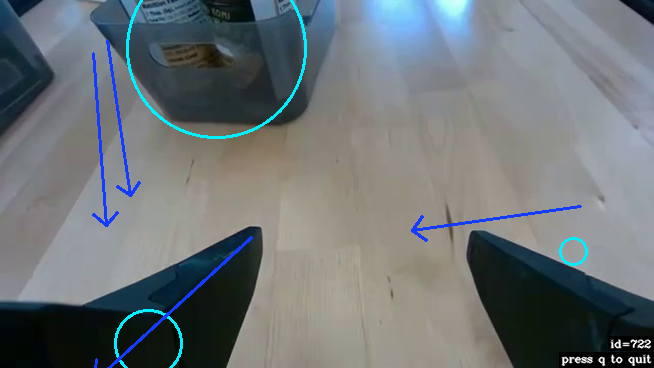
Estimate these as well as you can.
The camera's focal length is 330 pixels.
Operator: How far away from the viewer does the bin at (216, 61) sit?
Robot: It's roughly 0.217 meters from the lens.
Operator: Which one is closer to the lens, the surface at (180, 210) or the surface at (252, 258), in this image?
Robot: Closer: the surface at (252, 258)
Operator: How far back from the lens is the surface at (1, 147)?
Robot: Close to 0.260 meters.
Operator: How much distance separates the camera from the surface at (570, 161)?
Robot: Somewhere near 0.203 meters.
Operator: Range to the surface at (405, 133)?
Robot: About 0.231 meters.
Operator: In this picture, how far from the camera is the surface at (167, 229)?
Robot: That's 0.196 meters.
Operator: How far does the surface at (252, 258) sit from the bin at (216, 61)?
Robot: It's about 0.164 meters.
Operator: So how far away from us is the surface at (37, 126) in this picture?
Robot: I'd estimate 0.274 meters.
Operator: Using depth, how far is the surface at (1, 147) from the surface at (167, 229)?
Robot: approx 0.184 meters
